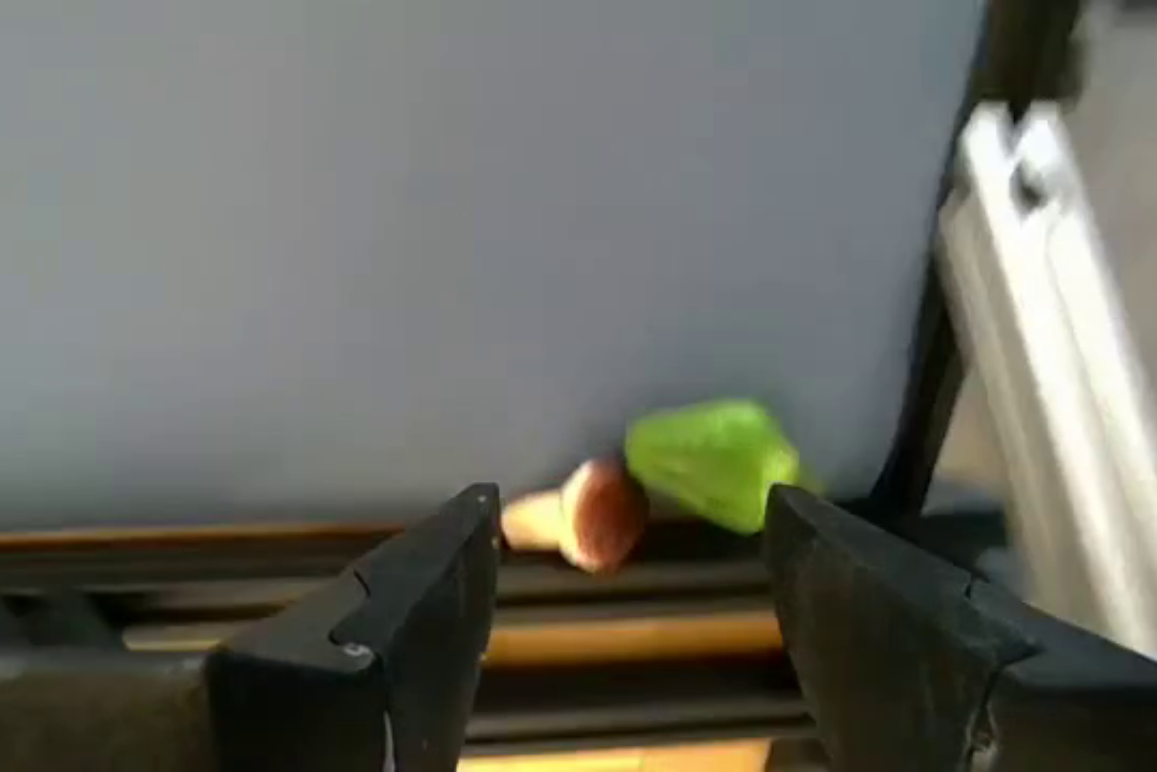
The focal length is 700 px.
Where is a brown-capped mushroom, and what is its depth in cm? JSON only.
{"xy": [581, 515], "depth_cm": 16.6}
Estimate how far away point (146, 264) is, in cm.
15.1
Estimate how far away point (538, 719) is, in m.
0.20
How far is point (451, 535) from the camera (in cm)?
9.5
